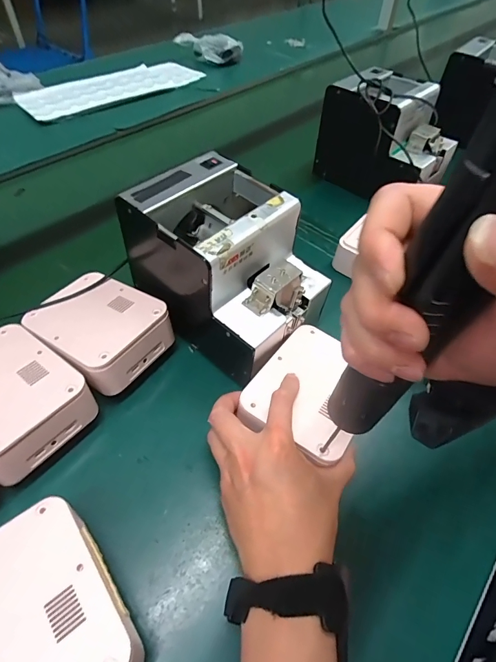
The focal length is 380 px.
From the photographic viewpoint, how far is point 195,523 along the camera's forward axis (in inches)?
12.59

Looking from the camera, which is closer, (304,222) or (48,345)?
(48,345)

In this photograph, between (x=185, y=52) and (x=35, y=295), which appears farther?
(x=185, y=52)

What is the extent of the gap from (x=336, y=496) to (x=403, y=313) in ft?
0.586

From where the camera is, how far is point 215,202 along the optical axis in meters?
0.409

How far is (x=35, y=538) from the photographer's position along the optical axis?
263 millimetres

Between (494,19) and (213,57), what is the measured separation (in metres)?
1.351

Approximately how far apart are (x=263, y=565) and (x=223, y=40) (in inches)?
46.86

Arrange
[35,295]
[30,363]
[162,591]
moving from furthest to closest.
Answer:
1. [35,295]
2. [30,363]
3. [162,591]

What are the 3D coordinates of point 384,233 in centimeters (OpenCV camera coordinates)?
(5.6, -4.0, 15.5)

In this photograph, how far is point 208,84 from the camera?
0.941 m

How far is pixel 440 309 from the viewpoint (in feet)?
0.513

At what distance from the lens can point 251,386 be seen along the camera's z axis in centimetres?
33.8

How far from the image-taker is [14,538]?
0.264 meters

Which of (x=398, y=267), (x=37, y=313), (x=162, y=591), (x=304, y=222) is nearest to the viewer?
(x=398, y=267)

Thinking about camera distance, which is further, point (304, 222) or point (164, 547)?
point (304, 222)

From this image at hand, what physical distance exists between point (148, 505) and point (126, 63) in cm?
108.4

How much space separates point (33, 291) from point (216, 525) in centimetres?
37.5

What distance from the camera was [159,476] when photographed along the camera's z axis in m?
0.338

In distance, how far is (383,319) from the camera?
16.3 cm

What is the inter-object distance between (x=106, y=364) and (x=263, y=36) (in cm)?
123.3

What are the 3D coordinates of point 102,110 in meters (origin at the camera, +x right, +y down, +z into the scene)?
(-0.320, -0.485, 0.832)

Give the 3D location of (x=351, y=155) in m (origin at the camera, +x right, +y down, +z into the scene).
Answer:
(0.157, -0.266, 0.574)
